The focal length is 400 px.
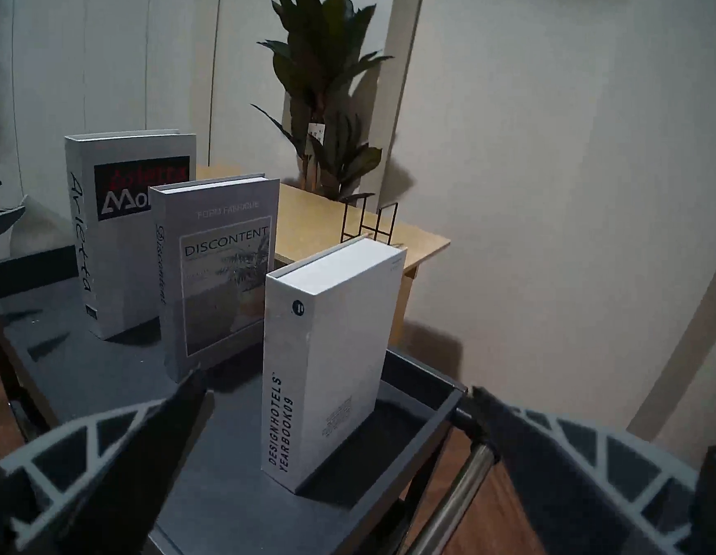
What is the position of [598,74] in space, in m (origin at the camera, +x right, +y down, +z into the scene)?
(0.818, -0.690, 1.260)

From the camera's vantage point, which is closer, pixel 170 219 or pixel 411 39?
pixel 170 219

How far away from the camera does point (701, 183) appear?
103.0 cm

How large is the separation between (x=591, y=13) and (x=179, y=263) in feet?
5.054

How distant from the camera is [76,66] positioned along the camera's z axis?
195.6 centimetres

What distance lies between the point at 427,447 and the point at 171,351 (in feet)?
1.051

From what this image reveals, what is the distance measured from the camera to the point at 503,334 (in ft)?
5.581

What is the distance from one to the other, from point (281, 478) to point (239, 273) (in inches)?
10.04

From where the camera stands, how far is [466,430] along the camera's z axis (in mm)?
442

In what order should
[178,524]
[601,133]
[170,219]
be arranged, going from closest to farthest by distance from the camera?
[178,524]
[170,219]
[601,133]

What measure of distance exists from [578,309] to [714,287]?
484 mm

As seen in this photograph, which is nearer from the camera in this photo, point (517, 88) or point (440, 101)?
point (517, 88)

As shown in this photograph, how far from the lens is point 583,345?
52.85 inches

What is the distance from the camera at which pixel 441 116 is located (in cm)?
162.6

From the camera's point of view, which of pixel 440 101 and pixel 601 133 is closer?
pixel 601 133

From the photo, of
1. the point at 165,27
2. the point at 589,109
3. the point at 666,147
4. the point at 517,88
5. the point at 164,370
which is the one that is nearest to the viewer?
the point at 164,370

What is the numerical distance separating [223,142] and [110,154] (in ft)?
7.012

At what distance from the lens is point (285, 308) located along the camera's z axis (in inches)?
11.90

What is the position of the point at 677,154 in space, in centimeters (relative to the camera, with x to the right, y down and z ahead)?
(92.8, -36.0, 105.1)

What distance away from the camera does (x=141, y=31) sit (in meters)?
2.185

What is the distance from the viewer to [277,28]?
1.942 metres

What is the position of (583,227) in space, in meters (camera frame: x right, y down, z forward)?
(0.728, -0.162, 1.258)

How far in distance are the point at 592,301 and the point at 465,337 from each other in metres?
0.627
